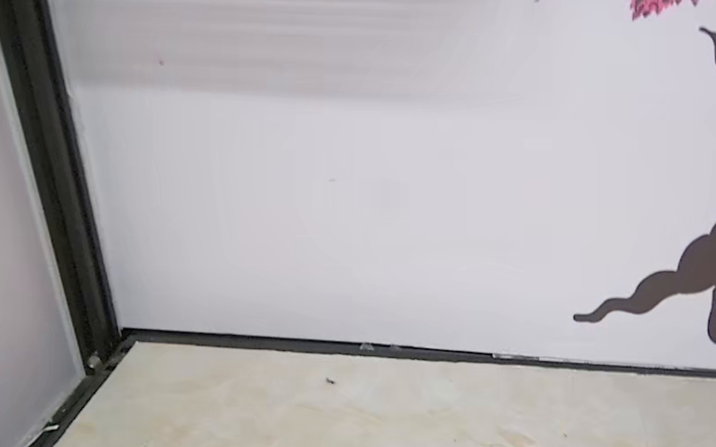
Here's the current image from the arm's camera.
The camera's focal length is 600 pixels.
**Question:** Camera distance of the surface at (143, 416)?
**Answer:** 441 mm

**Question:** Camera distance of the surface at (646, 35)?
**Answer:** 467 mm

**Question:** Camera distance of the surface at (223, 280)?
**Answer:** 554 mm

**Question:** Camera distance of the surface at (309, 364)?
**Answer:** 501 mm

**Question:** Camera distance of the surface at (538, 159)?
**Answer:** 499 mm

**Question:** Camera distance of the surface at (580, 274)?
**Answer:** 524 mm

